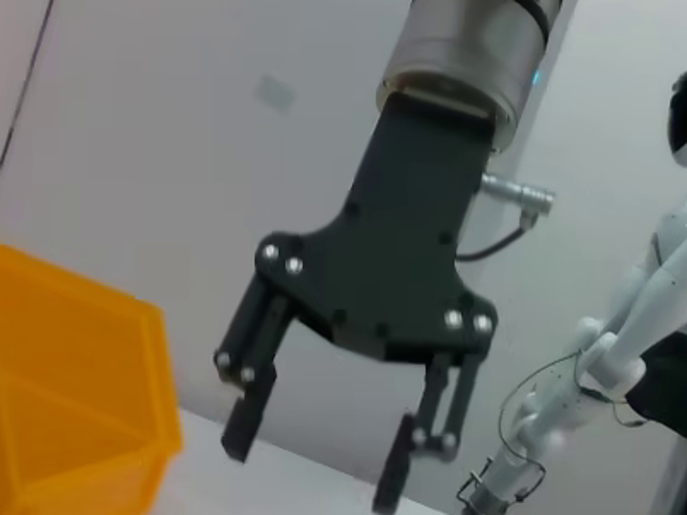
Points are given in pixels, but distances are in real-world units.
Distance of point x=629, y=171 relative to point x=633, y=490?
68.6 cm
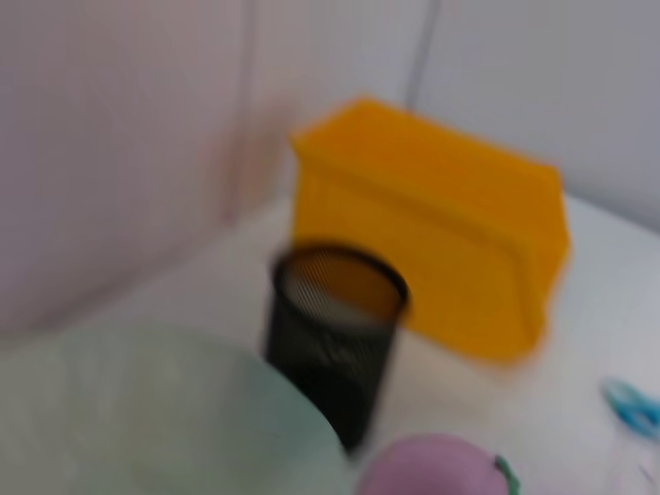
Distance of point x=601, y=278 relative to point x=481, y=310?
25.7 cm
